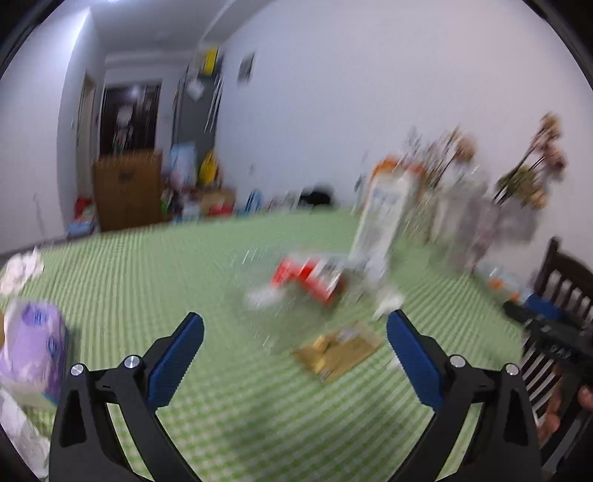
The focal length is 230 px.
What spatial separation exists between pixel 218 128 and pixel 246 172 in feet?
3.46

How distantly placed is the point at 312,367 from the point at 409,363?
193 mm

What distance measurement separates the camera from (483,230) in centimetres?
48.0

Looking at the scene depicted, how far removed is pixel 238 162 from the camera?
205.4 centimetres

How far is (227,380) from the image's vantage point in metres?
0.21

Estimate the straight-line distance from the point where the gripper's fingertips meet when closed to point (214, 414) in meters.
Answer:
0.16

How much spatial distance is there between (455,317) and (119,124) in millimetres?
4858

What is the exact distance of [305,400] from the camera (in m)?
0.21

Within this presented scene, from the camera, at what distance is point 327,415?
0.19 metres

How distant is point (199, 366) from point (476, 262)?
666 millimetres

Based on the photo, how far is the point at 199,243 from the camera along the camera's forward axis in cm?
49.2

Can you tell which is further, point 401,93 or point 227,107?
point 227,107

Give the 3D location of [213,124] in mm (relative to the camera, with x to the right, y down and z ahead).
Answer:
(-1031, -1612, 2471)

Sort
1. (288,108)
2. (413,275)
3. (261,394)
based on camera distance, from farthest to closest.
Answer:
(288,108) → (413,275) → (261,394)

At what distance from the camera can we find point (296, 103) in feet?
4.11

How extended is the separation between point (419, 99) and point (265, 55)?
4.976ft

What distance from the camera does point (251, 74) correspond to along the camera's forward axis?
1.63 m

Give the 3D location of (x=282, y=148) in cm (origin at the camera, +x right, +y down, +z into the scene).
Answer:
(-8.2, -70.3, 145.8)

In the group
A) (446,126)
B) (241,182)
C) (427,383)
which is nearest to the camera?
(427,383)

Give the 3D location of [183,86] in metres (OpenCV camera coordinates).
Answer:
(-1.347, -1.990, 2.002)

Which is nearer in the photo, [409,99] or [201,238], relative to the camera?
[201,238]

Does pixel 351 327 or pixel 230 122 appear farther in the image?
pixel 230 122

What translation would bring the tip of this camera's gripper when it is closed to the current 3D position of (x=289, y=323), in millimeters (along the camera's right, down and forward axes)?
(-6, 69, 184)

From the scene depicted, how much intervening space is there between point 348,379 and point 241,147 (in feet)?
7.08

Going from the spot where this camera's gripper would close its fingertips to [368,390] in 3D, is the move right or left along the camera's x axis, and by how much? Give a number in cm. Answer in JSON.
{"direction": "right", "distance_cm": 8.8}

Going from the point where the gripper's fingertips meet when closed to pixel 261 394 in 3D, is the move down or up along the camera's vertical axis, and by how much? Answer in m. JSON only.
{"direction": "down", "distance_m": 0.118}

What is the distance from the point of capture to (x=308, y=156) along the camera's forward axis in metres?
1.26
